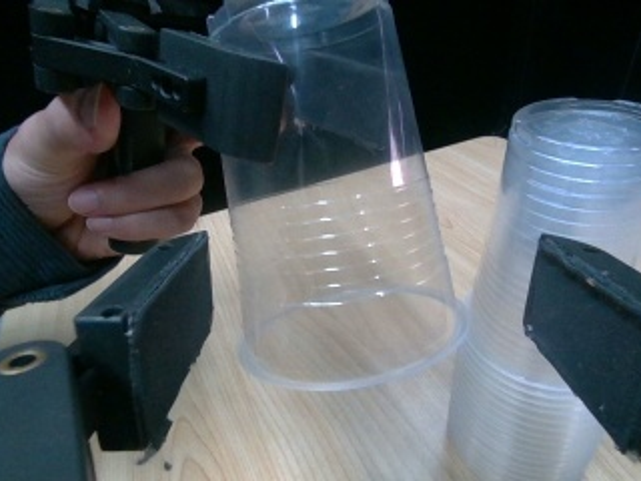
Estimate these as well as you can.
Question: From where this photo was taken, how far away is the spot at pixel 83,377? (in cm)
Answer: 7.8 cm

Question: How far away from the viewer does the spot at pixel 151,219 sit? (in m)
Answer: 0.194 m

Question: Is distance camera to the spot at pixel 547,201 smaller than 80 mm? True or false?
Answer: false

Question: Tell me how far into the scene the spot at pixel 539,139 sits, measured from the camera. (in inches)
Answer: 5.4 in

